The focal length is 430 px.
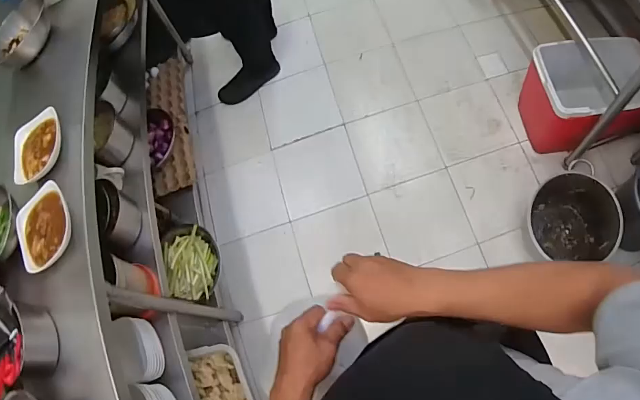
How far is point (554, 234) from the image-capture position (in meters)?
1.30

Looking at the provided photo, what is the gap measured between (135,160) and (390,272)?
2.972 ft

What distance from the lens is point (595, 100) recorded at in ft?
4.33

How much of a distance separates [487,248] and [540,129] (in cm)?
44.1

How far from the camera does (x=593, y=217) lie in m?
1.24

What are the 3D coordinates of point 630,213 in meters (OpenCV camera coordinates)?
(0.974, 0.060, 1.085)

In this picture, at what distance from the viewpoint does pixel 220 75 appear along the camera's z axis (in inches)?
70.28

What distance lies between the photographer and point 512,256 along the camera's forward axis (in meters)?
1.32

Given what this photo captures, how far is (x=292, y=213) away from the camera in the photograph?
1540 mm

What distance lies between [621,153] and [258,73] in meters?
1.47

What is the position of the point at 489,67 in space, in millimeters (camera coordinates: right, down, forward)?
(651, -523, 1505)

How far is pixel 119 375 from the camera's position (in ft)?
2.07

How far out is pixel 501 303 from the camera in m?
0.40

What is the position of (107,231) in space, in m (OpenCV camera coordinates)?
(-0.526, 0.082, 0.941)

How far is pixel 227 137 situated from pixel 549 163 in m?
1.26

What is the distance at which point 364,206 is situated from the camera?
1.49 m
